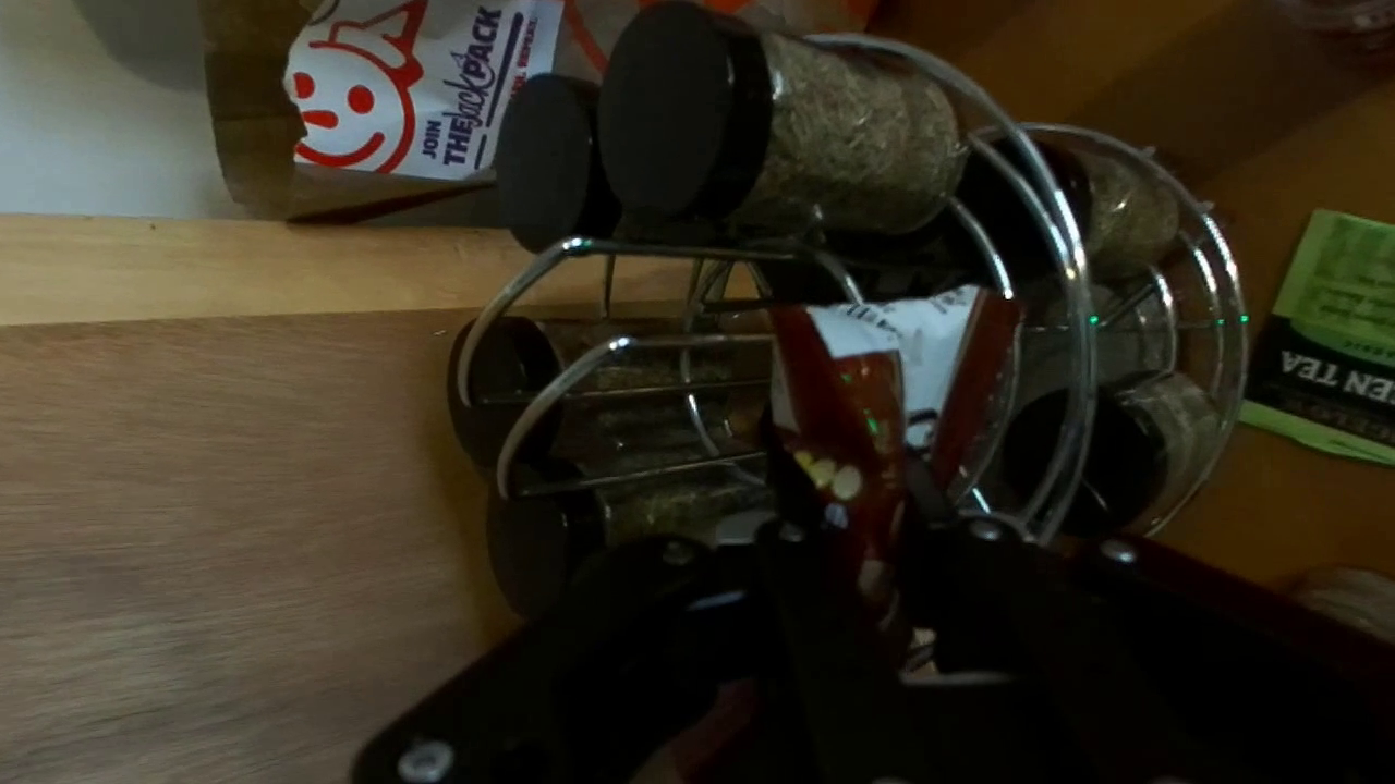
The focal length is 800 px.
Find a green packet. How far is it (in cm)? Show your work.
Pixel: (1320, 395)
Endpoints: (1315, 448), (1362, 218)
Span in pixels = √((1362 − 1315)² + (448 − 218)²) = 235 px
Real span ≈ 7.9 cm
Distance = focal length × real span ÷ span in pixels = 800 × 7.9 ÷ 235 = 26.9 cm
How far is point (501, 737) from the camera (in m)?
0.09
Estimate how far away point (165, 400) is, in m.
0.24
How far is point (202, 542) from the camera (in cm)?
23.2
